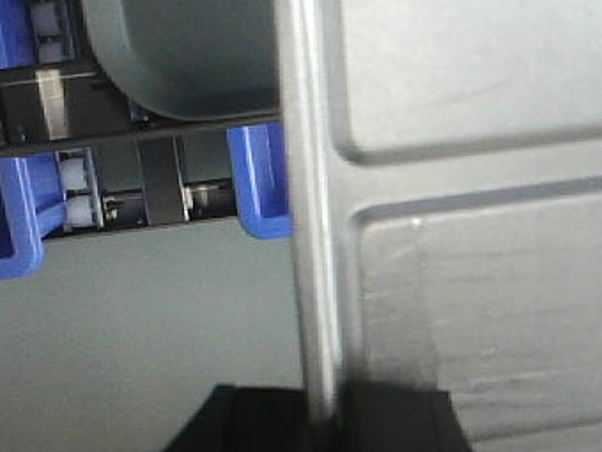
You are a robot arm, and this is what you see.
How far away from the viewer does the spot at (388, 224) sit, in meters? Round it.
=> Around 0.13 m.
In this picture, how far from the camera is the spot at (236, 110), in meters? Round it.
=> Around 0.30 m.
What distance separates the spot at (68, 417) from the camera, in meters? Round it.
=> Around 1.01 m.
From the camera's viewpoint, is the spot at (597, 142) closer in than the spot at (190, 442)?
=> No.
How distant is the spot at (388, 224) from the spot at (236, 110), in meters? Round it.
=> Around 0.18 m.
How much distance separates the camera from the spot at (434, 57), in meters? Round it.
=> Around 0.13 m.
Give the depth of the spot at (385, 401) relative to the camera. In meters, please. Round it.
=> Around 0.11 m.
